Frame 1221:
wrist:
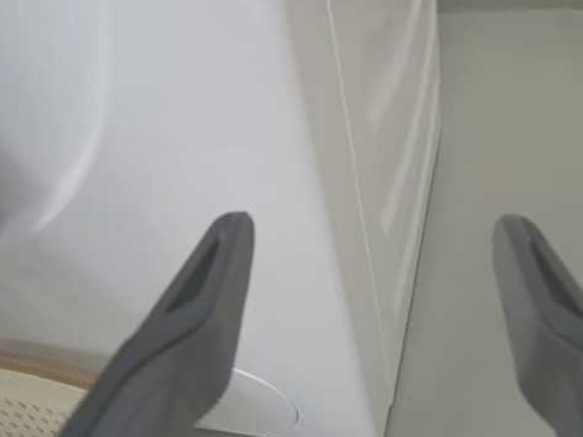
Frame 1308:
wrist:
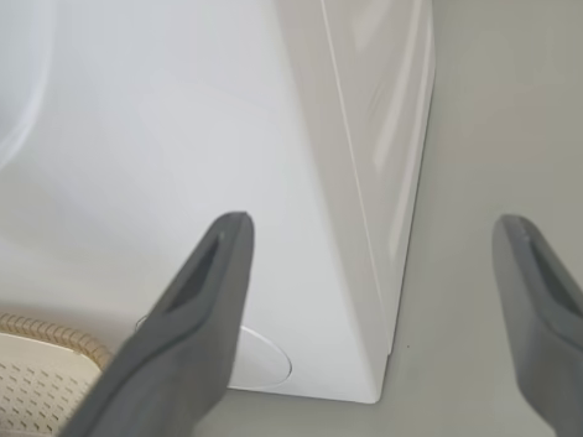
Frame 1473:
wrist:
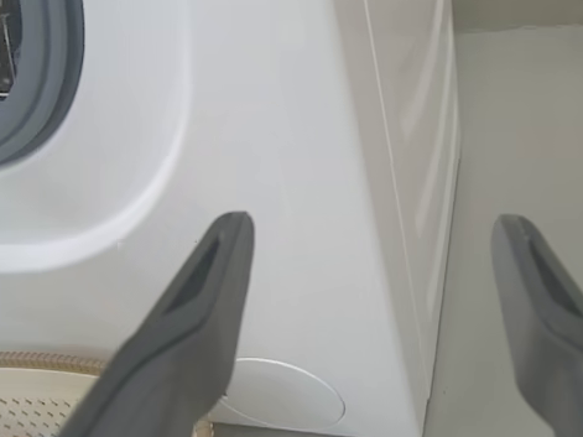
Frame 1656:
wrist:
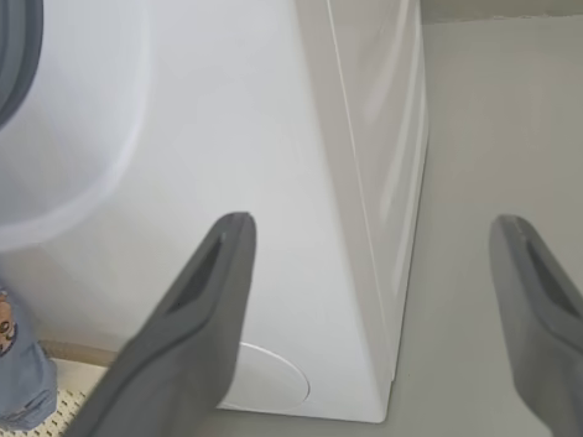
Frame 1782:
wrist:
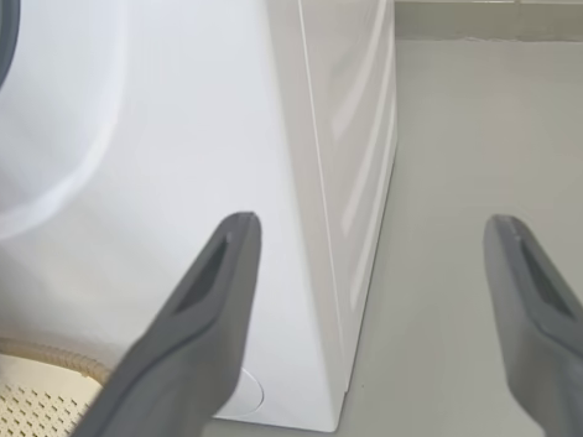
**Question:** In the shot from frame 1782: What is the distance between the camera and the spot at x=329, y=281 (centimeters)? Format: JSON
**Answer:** {"estimate_cm": 42.6}

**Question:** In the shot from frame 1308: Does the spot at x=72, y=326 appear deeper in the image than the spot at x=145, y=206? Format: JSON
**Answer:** {"estimate": true}

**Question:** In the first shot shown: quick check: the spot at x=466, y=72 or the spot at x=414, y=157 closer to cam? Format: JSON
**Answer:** {"estimate": "spot at x=414, y=157"}

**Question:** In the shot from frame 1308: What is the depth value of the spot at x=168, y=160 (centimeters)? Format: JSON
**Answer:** {"estimate_cm": 28.0}

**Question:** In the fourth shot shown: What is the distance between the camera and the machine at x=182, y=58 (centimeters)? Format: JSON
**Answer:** {"estimate_cm": 28.8}

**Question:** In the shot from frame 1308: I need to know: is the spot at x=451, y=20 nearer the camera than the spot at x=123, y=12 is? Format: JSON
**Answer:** {"estimate": false}

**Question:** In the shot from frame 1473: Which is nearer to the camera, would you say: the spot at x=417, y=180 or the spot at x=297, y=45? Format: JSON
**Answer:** {"estimate": "spot at x=297, y=45"}

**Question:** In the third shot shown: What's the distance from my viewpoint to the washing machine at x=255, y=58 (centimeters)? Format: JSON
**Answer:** {"estimate_cm": 27.2}

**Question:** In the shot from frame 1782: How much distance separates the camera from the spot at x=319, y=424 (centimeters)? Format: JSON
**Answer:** {"estimate_cm": 49.3}

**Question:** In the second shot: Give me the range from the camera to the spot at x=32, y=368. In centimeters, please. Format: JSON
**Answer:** {"estimate_cm": 43.5}

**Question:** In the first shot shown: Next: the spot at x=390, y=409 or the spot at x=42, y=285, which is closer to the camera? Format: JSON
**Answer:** {"estimate": "spot at x=42, y=285"}

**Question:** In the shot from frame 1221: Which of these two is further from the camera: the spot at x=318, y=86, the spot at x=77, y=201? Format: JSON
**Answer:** {"estimate": "spot at x=77, y=201"}

